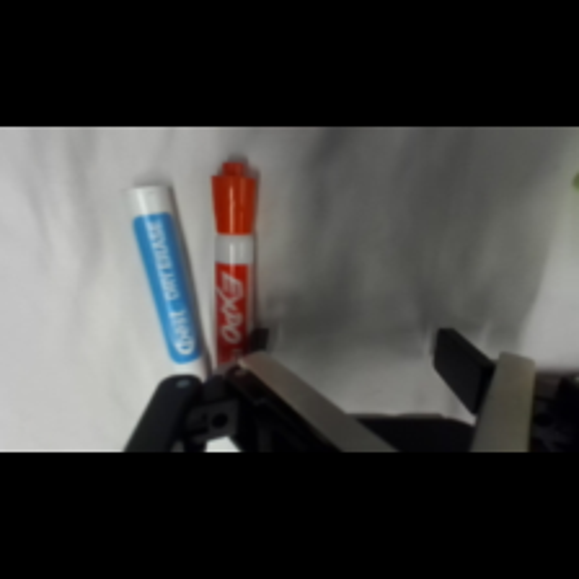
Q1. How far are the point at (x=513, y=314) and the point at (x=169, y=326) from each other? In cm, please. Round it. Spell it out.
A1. fifteen centimetres

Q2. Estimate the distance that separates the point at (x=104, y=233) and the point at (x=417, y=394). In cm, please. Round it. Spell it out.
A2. sixteen centimetres

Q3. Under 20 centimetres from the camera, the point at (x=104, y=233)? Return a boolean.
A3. true

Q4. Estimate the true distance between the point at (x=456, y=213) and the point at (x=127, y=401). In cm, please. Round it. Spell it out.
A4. eighteen centimetres

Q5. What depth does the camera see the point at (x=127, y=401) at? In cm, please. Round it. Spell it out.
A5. sixteen centimetres

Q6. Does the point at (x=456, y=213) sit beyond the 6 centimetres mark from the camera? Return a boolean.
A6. true

